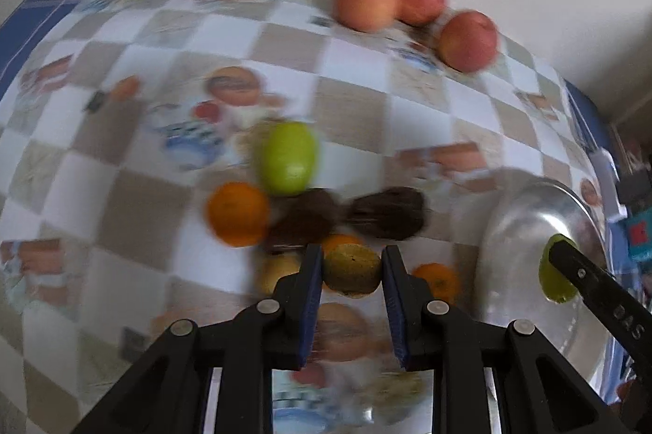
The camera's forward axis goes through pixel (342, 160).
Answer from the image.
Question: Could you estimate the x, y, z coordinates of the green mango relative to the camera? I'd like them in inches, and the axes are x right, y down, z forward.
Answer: -1.4, -0.4, 6.7

